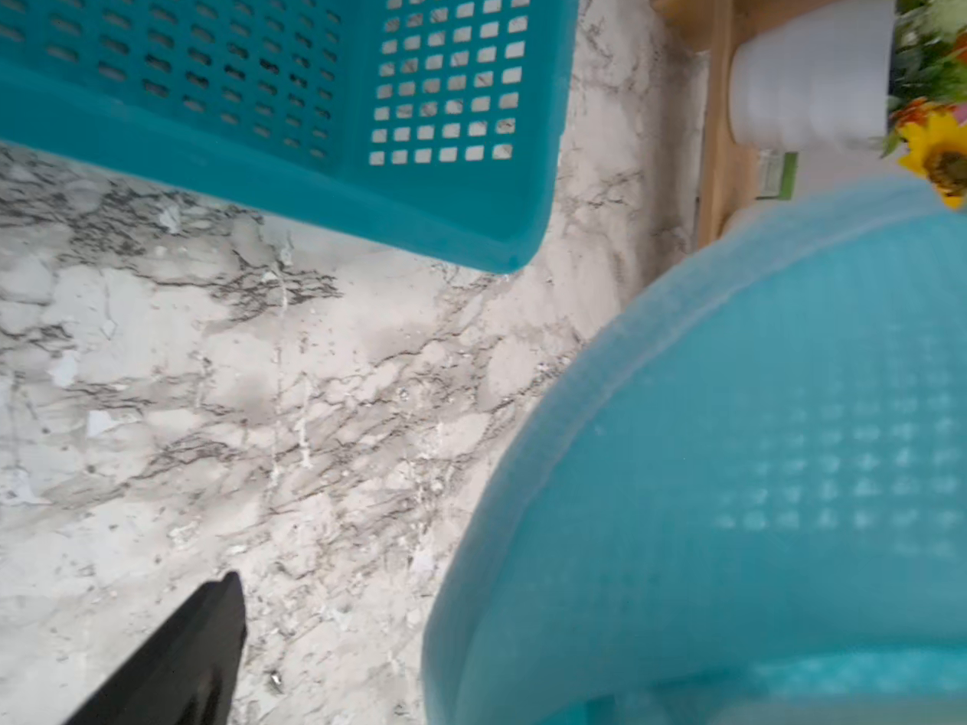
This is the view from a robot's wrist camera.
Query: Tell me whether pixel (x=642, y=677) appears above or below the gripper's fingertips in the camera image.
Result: below
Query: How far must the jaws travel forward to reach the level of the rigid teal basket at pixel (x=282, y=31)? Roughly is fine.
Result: 0.20 m
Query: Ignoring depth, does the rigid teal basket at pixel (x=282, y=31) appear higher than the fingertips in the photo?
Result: yes
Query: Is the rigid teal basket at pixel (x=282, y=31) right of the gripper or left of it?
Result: left
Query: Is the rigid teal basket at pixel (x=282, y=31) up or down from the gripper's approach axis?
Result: up
